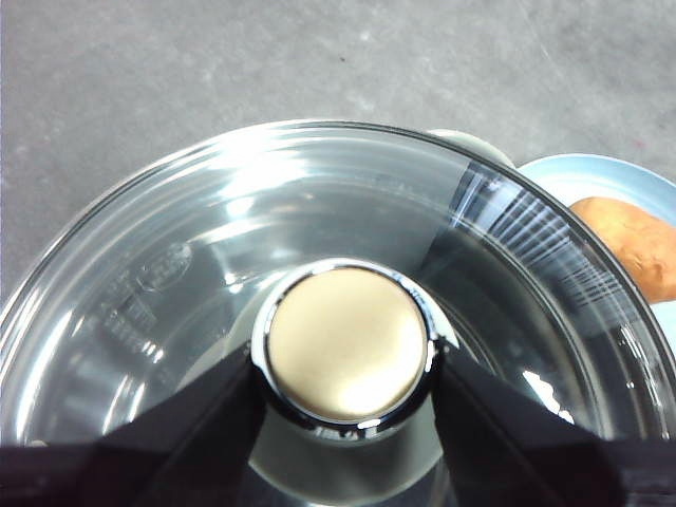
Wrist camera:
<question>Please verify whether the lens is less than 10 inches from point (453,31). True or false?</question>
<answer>false</answer>
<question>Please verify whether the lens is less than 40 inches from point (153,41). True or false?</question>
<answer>true</answer>
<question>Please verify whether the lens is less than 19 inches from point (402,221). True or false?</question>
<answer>true</answer>
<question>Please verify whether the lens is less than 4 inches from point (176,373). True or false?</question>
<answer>false</answer>
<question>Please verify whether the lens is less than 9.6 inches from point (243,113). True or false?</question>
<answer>false</answer>
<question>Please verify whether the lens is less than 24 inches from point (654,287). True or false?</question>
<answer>true</answer>
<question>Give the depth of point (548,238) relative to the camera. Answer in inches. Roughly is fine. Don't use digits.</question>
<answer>eight inches</answer>
